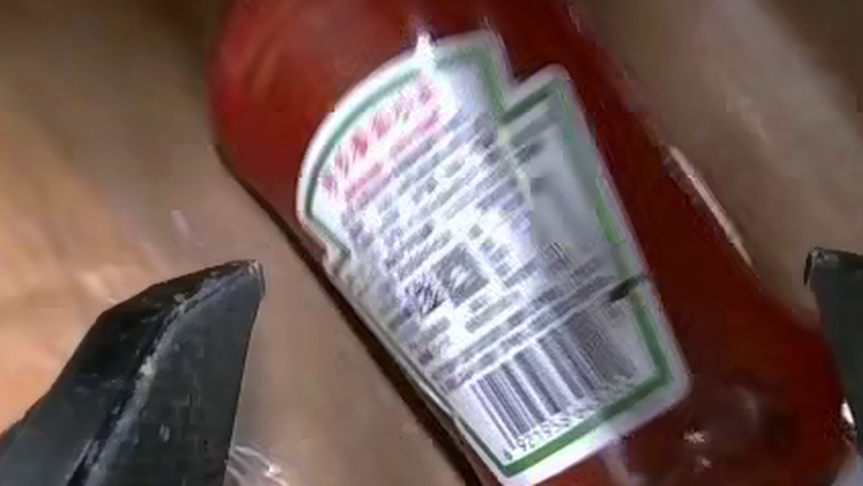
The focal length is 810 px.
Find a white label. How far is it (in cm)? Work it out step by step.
Pixel: (458, 199)
Edges: (387, 66), (600, 445)
Size in pixels = √((600 − 387)² + (445 − 66)²) = 435 px
Physical size ≈ 6.1 cm
Depth = focal length × physical size ÷ size in pixels = 810 × 6.1 ÷ 435 = 11.4 cm
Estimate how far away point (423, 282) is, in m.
0.116
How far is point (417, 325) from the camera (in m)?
0.118
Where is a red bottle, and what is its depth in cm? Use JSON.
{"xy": [417, 103], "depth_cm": 11.4}
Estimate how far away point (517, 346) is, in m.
0.113
